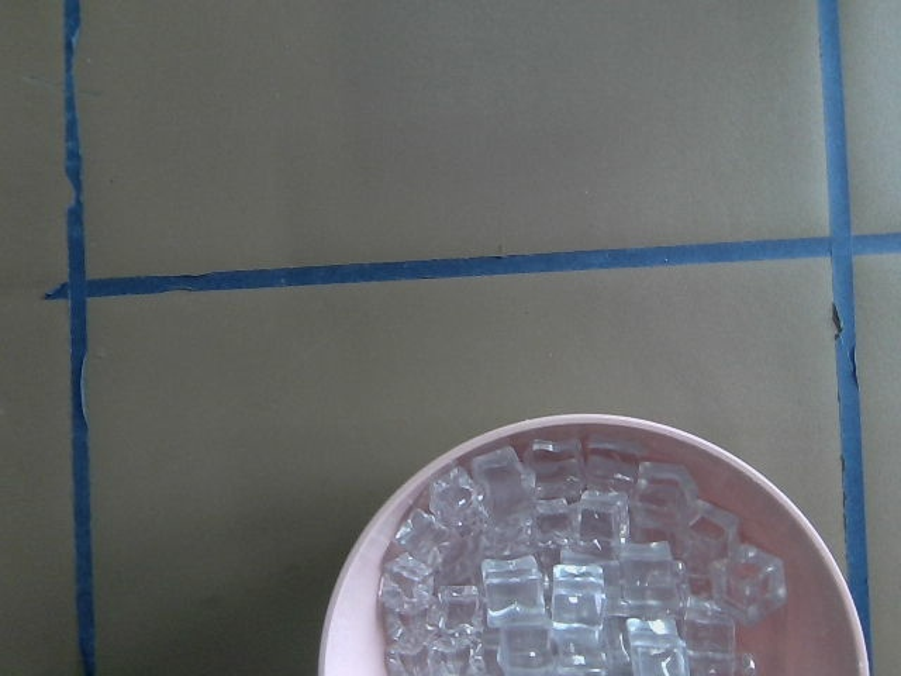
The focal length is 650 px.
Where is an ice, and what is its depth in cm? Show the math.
Position in the image: (749, 578)
Opposite edges: (719, 604), (780, 561)
Apparent span = sqrt((780 - 719)^2 + (604 - 561)^2) = 75 px
Physical span: about 3.2 cm
Distance = focal length * physical span / apparent span = 650 * 3.2 / 75 = 27.7 cm
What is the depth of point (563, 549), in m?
0.287
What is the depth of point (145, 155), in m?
0.358
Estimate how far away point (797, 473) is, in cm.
33.5
